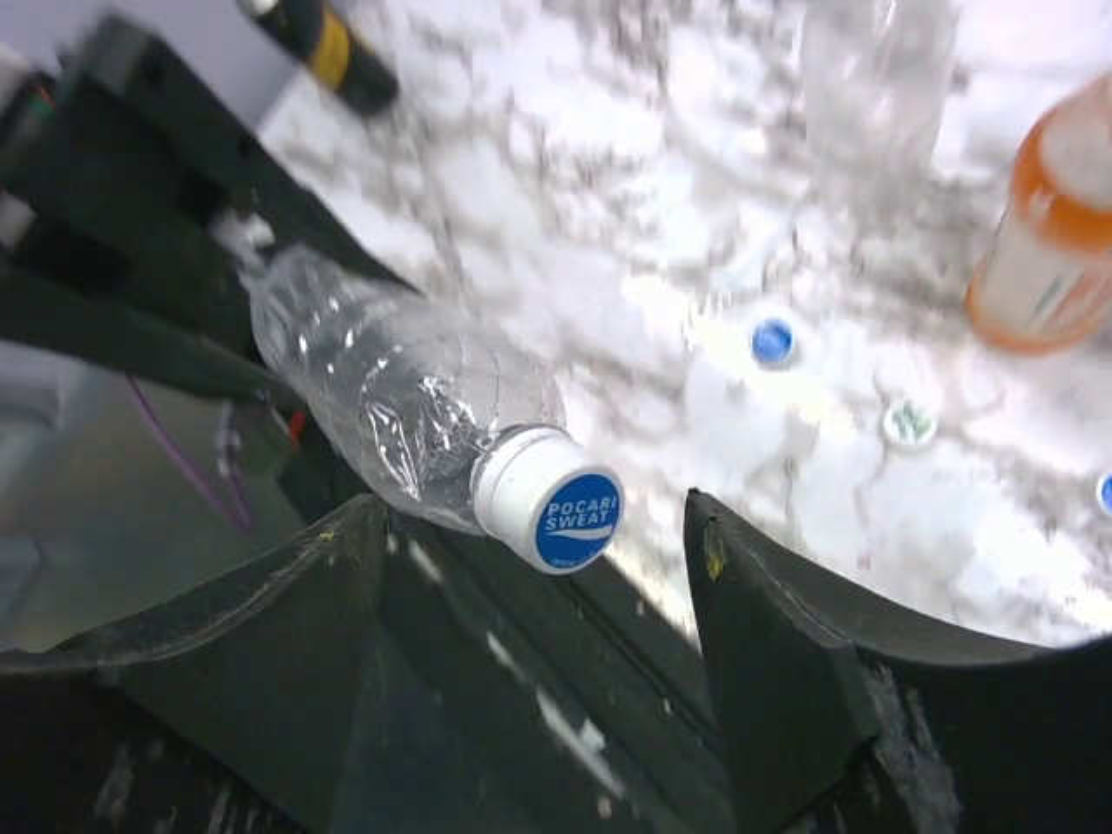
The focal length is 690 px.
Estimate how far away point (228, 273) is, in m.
0.27
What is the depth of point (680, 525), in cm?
44.6
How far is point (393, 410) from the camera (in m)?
0.19
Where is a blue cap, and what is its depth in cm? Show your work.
Location: (774, 337)
Edges: (773, 318), (773, 365)
Size in the image = 365 - 318 = 47 px
Physical size ≈ 3.0 cm
Depth = focal length · physical size / size in the image = 690 · 3.0 / 47 = 44.0 cm
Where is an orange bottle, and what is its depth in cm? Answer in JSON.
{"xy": [1039, 287], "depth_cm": 29.4}
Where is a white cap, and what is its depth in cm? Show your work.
Location: (549, 503)
Edges: (486, 454), (607, 542)
Size in the image = √((607 - 486)² + (542 - 454)²) = 150 px
Physical size ≈ 3.5 cm
Depth = focal length · physical size / size in the image = 690 · 3.5 / 150 = 16.1 cm
